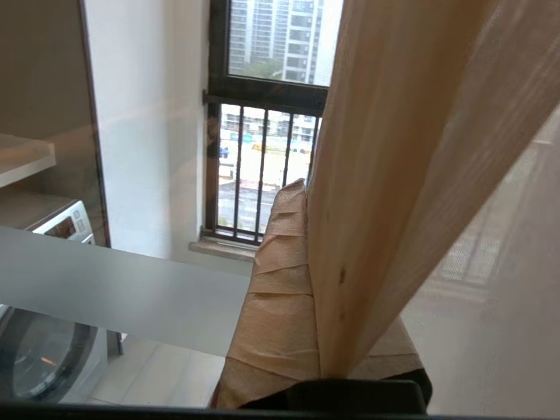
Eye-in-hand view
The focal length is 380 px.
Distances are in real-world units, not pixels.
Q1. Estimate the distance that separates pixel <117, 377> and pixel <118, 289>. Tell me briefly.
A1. roughly 4.7 feet

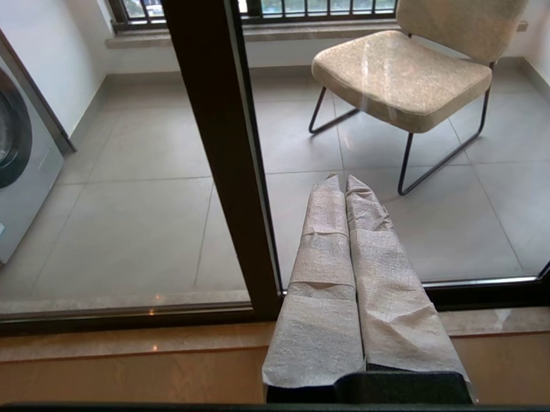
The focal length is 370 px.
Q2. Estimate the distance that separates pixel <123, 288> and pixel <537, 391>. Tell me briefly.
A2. roughly 4.3 feet

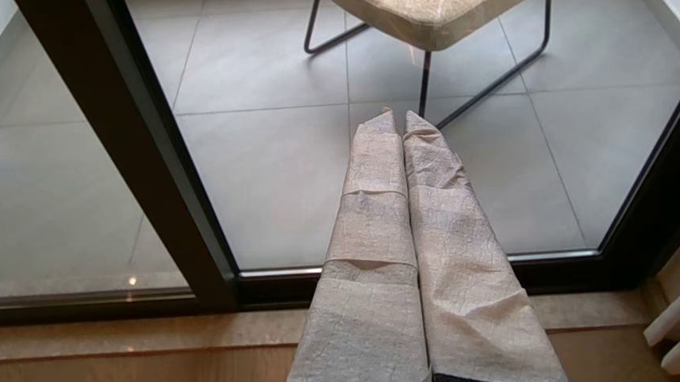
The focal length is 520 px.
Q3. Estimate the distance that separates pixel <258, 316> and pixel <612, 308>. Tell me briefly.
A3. roughly 2.6 feet

